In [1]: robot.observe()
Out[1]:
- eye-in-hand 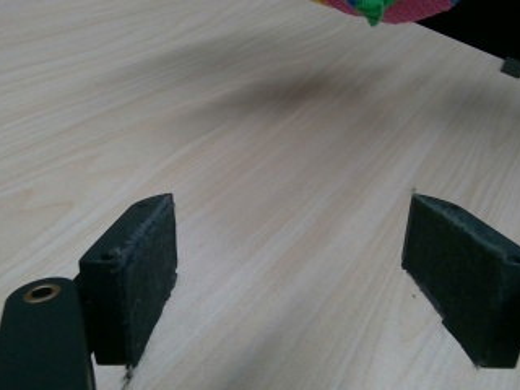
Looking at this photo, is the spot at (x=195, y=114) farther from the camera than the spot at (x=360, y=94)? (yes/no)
no

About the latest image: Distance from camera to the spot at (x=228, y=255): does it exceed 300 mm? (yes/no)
no

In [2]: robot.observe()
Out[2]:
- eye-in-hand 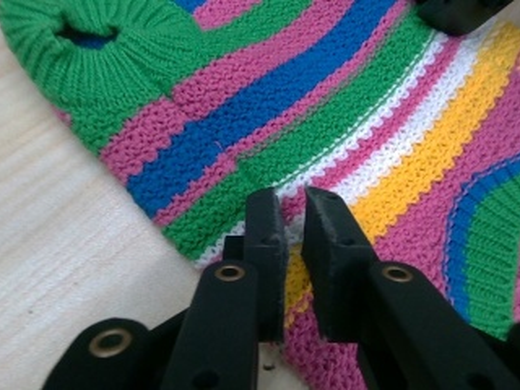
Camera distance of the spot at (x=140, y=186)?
112 mm

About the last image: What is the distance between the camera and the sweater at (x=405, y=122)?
129 mm

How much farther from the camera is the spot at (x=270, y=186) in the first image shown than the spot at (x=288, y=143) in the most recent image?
93 mm

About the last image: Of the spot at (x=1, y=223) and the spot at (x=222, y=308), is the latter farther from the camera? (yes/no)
no

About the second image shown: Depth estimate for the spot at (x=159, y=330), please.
64 mm

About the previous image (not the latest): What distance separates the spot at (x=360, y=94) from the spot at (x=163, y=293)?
264 mm

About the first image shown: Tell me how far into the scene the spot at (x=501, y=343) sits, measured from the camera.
69 mm

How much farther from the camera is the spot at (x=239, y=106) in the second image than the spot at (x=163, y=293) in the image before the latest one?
33 mm

